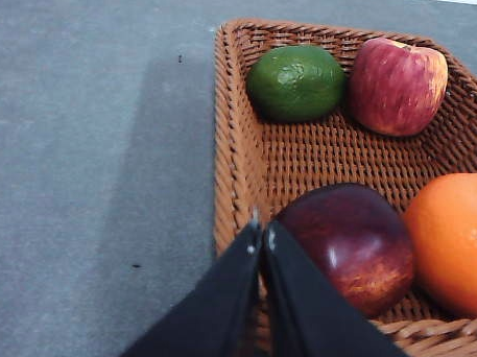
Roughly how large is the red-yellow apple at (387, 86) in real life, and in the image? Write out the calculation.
True size ≈ 6.8 cm
Endpoints: (349, 77), (442, 99)
Apparent size = √((442 − 349)² + (99 − 77)²) = 96 px
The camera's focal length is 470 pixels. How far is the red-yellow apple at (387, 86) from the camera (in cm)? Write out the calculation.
Distance from the camera = focal length × true size / apparent size = 470 × 6.8 / 96 = 33.3 cm
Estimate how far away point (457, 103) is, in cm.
35.7
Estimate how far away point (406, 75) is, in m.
0.332
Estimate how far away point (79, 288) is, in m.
0.239
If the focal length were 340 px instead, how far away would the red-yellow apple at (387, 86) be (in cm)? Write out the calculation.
Distance from the camera = focal length × true size / apparent size = 340 × 6.8 / 96 = 24.1 cm
